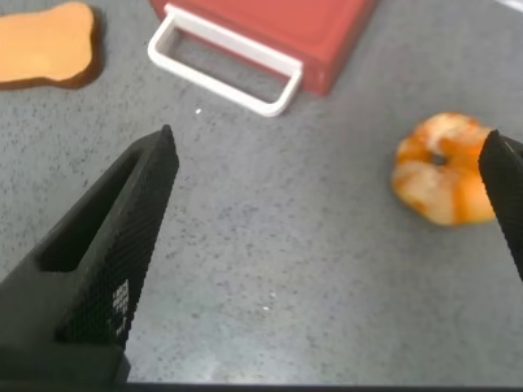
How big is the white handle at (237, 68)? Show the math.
Real span ≈ 15.3 cm
Edge pixels: (155, 31), (294, 94)
Span in pixels = √((294 - 155)² + (94 - 31)²) = 153 px
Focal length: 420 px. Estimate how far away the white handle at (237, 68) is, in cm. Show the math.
Distance = focal length × real span / span in pixels = 420 × 15.3 / 153 = 42.0 cm
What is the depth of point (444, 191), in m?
0.375
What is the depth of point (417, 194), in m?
0.385
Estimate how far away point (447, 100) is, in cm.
44.0
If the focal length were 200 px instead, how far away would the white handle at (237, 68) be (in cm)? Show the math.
Distance = focal length × real span / span in pixels = 200 × 15.3 / 153 = 20.0 cm
